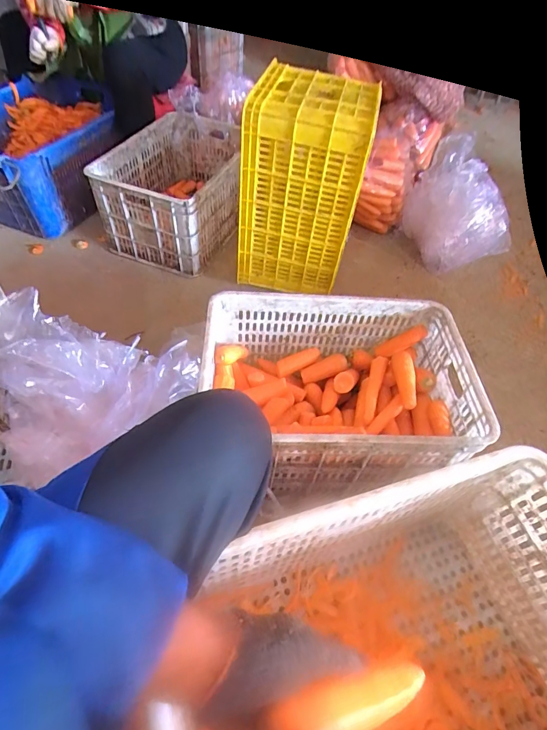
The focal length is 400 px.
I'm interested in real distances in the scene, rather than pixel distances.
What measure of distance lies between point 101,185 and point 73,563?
3.734 ft

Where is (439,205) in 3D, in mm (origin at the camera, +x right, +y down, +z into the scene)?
(567, -545, 1360)

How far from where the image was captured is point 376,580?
0.75 m

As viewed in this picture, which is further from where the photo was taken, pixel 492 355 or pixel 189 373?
pixel 492 355

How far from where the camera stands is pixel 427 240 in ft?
4.70

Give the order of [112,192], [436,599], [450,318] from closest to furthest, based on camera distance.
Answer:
1. [436,599]
2. [450,318]
3. [112,192]

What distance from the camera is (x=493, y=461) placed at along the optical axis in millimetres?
607

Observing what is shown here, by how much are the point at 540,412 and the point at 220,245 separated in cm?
108.9

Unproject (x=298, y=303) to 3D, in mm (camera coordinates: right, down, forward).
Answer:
(54, -134, 875)

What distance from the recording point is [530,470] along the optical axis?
628 mm

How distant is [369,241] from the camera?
151.1 centimetres

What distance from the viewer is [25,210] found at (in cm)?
127.1

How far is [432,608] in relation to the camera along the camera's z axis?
29.28 inches

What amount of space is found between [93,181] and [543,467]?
1.27 meters

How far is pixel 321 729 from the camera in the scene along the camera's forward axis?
0.28 metres

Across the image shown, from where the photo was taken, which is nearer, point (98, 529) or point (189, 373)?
point (98, 529)

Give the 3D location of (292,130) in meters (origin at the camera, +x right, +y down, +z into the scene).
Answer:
(0.042, -0.507, 0.861)

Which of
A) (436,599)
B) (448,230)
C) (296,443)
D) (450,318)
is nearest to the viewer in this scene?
(296,443)

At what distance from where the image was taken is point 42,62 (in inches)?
61.05

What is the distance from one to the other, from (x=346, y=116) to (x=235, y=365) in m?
0.62

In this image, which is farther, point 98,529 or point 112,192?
point 112,192

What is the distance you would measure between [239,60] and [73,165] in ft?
3.88

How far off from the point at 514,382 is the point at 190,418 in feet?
3.50
